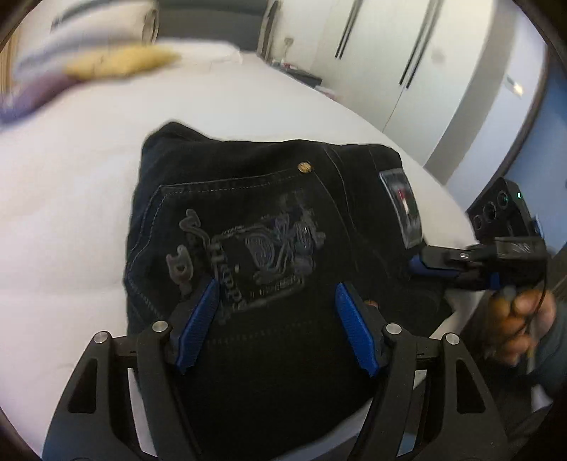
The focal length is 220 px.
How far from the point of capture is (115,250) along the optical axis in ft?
0.456

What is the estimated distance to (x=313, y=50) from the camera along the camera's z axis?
1.868 meters

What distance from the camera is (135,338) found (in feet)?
0.216

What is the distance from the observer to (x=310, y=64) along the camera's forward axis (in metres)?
1.997

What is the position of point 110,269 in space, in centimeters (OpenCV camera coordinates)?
(-12.6, 2.9, 12.7)

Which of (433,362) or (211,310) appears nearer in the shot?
(433,362)

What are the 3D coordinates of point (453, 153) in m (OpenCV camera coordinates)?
(1.233, -0.538, 1.092)

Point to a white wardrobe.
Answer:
(390, 53)

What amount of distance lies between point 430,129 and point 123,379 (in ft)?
5.217

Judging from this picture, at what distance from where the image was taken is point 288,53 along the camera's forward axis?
1.840 metres

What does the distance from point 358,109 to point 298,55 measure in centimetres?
109.4

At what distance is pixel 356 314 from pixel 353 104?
2035mm

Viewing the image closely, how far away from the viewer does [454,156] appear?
1.105 meters

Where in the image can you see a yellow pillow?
(121, 62)

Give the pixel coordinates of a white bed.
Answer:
(71, 199)

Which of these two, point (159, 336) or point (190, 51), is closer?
point (159, 336)

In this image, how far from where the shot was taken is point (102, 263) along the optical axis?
0.128 m

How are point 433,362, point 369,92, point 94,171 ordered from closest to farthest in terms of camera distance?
1. point 433,362
2. point 94,171
3. point 369,92

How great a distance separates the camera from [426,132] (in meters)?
1.066

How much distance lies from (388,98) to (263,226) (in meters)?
1.733
